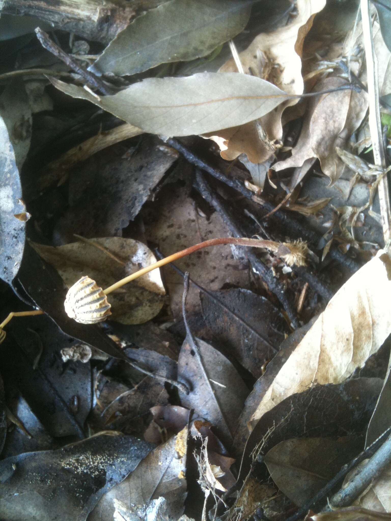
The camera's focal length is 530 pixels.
(1) At what distance from the camera does the small white mushroom stem seen at (x=239, y=242) appear? In millimetres, please. Format: JSON
Solution: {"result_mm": 179}
(2) How far off is point (x=289, y=71) from whoever took this picture? In millimetres, please. Format: JSON
Solution: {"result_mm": 182}
(3) Work out how far the dark decaying leaf seen at (x=186, y=101) is from the camera's viewpoint. In millimetres, please. Format: JSON
Solution: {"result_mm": 175}
(4) How far would I have to move to get from the small white mushroom stem seen at (x=239, y=242) to the dark decaying leaf seen at (x=186, y=101) in a straight line? In millimetres, please. Format: JSON
Solution: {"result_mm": 50}
(5) how far away is point (x=206, y=312) from the camera in this shot
In millimetres, please. Format: JSON
Solution: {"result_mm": 185}
(6) does point (x=43, y=90) exceed 100 millimeters in distance from the camera
Format: JSON
Solution: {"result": true}
(7) What is the distance between the camera and point (x=192, y=198)? In millimetres, please. Format: JSON
Solution: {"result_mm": 197}
(8) Length of the straight line joining point (x=206, y=312) and point (x=289, y=71)? In millimetres, please. Format: JSON
Solution: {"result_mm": 88}
